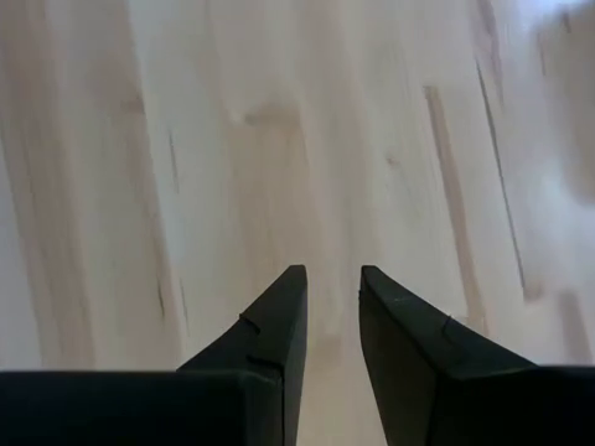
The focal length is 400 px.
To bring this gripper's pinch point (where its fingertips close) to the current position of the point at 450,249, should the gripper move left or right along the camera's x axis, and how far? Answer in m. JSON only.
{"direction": "right", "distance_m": 0.088}

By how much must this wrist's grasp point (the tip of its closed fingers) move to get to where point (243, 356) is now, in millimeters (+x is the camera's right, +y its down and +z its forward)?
(-20, 2, -47)

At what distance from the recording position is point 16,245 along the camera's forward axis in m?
0.211

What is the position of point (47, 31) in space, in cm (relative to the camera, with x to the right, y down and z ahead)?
(-13.9, -10.6, 22.3)

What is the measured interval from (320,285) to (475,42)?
7.88 inches

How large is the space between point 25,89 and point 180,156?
0.089 meters

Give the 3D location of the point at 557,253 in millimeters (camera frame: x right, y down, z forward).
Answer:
(181, 21, 277)

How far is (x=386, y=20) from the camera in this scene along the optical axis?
265mm

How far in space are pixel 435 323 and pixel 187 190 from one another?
0.605 ft

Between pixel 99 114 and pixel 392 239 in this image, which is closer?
pixel 99 114

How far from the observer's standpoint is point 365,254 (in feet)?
0.816

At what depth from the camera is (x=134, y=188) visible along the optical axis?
0.740 ft

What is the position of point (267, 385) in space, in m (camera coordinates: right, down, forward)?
(-0.003, 0.018, 0.044)

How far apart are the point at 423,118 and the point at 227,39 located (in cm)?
13.4

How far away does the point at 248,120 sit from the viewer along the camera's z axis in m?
0.241

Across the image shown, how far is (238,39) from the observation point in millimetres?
244

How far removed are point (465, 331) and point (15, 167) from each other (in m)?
0.235

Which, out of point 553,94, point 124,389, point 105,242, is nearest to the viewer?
point 124,389

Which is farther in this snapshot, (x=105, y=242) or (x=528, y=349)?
(x=528, y=349)

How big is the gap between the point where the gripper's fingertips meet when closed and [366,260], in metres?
0.143

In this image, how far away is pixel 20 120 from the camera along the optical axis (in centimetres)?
21.7

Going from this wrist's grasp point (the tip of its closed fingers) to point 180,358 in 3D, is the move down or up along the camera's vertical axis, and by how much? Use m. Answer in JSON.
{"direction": "down", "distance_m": 0.057}

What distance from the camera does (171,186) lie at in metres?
0.230

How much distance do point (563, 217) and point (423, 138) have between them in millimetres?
118

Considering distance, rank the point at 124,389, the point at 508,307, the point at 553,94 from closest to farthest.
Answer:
the point at 124,389
the point at 508,307
the point at 553,94

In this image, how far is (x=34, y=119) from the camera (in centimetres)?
21.8

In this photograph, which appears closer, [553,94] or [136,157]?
[136,157]
